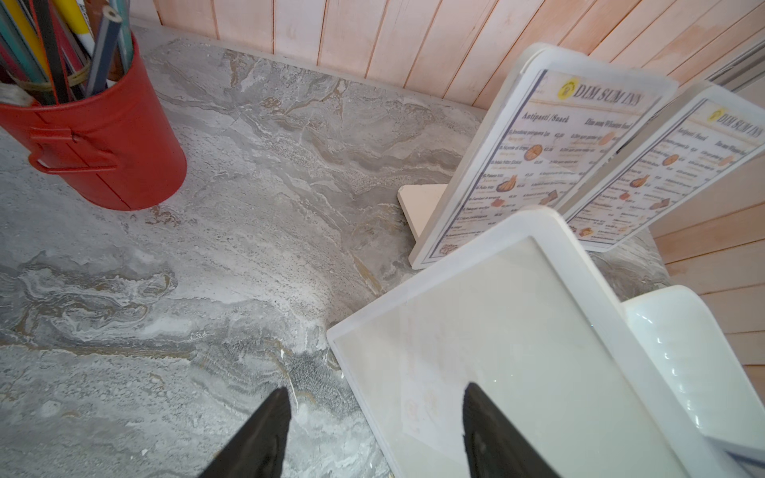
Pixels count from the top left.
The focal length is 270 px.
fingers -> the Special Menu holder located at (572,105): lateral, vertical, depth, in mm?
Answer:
143 mm right, 85 mm up and 153 mm forward
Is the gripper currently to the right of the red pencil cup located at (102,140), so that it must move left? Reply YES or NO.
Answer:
YES
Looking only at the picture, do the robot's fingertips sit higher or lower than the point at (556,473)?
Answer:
higher
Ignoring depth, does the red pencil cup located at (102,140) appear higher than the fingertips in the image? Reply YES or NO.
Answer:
YES
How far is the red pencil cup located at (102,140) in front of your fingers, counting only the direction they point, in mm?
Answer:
about 129 mm
